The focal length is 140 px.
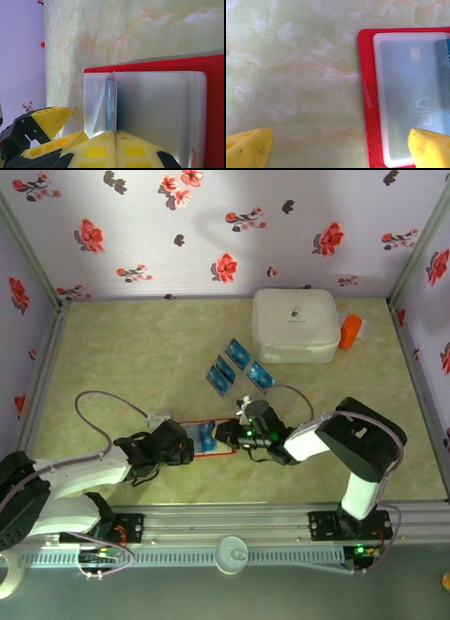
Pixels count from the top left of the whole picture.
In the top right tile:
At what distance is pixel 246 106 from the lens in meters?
0.095

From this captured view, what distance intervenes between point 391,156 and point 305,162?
0.208 feet

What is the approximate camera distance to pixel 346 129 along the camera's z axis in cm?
10.1

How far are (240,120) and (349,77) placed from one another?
0.083 metres

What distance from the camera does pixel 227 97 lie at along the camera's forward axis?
0.310 ft

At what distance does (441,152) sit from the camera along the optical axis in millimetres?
65

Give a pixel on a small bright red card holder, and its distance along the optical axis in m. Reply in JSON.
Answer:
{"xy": [368, 105], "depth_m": 0.103}

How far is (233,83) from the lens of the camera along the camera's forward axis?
9.5 cm

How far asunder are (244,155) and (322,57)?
2.95 inches

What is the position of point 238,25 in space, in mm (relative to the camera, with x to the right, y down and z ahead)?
(-72, -43, 99)

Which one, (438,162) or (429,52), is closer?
(438,162)

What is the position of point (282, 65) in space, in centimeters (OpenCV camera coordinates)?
(-4.1, -1.4, 10.0)

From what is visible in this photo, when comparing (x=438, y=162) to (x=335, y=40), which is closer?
(x=438, y=162)

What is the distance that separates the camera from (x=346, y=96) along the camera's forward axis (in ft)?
0.338

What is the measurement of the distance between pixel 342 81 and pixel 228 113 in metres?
0.082

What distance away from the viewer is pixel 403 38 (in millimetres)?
107

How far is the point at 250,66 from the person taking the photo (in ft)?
0.320
